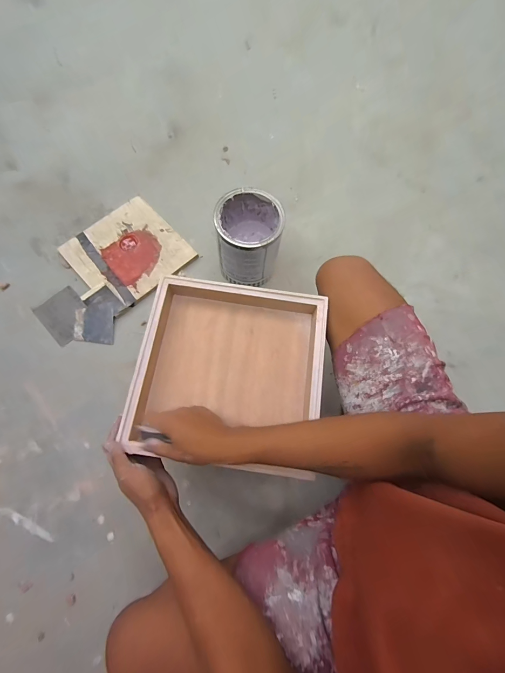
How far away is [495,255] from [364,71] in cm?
84.4

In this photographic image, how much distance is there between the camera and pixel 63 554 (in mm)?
646

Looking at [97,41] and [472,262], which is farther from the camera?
[97,41]

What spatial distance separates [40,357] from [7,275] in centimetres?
27.0

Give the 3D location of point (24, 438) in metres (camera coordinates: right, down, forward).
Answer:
(-0.544, 0.243, 0.712)

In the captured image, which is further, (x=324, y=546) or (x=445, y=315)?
(x=445, y=315)

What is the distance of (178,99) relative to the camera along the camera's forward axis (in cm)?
108.1

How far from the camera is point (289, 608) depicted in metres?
0.398

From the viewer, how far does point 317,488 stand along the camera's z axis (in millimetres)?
696

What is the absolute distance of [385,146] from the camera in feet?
3.431

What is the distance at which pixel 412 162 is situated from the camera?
1013mm

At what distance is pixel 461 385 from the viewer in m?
0.825

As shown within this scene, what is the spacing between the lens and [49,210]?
0.893 m

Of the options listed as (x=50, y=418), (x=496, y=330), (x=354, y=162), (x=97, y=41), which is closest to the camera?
(x=50, y=418)

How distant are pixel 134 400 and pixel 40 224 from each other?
71.9cm

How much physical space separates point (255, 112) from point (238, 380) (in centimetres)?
103.0

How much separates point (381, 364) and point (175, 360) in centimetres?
36.0

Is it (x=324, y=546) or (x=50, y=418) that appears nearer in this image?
(x=324, y=546)

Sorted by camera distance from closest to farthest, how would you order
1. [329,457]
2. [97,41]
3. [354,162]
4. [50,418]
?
[329,457] < [50,418] < [354,162] < [97,41]

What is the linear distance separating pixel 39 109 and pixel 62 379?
0.939 meters

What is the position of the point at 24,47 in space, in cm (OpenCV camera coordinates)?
(-86.5, -109.3, 113.3)

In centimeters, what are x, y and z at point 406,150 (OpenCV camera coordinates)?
(52.8, -63.7, 102.6)

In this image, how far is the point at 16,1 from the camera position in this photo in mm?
1262
